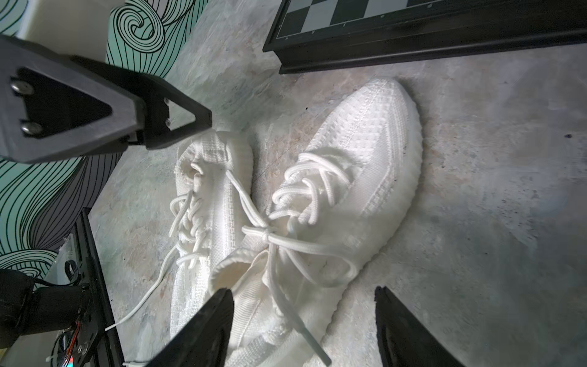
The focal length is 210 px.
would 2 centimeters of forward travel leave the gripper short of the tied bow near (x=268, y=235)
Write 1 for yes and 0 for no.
1
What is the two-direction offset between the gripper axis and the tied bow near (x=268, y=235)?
Left by 1.9 centimeters / up by 0.4 centimeters.
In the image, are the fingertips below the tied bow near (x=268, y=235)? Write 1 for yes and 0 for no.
1.
